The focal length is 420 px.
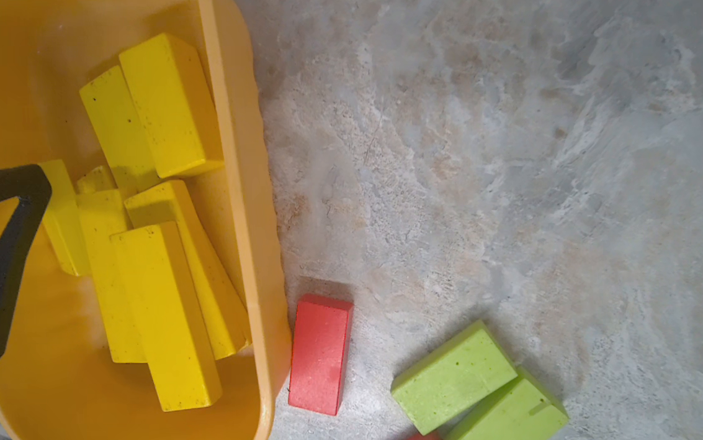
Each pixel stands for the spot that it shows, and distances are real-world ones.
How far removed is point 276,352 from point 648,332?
185 millimetres

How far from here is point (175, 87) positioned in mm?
205

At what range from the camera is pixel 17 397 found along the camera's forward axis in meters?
0.221

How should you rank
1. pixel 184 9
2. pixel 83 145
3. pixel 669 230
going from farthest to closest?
pixel 83 145, pixel 184 9, pixel 669 230

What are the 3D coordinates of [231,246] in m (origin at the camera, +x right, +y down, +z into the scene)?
(-0.070, 0.015, 0.242)

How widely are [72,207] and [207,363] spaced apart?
110 millimetres

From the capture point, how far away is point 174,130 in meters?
0.209

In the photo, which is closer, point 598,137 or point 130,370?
point 598,137

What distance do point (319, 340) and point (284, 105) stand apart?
12.0 cm

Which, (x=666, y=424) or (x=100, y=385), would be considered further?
(x=100, y=385)

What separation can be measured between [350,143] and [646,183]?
14.4 centimetres

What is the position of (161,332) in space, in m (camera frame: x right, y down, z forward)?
(-0.097, 0.054, 0.208)

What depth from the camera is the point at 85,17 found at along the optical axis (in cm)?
24.0

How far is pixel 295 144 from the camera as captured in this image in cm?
23.0

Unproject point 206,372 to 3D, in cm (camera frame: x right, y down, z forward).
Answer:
(-7.5, 7.4, 21.1)

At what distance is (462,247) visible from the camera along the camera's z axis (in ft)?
0.716

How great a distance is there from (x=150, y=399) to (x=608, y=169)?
11.27 inches

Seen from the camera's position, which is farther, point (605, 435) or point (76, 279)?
point (76, 279)

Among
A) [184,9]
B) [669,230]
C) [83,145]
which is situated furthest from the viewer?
[83,145]

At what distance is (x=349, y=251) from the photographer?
0.232 metres

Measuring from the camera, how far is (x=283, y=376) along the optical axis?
0.213 m

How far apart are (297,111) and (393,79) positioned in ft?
0.173

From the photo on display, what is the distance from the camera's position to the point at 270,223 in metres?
0.215
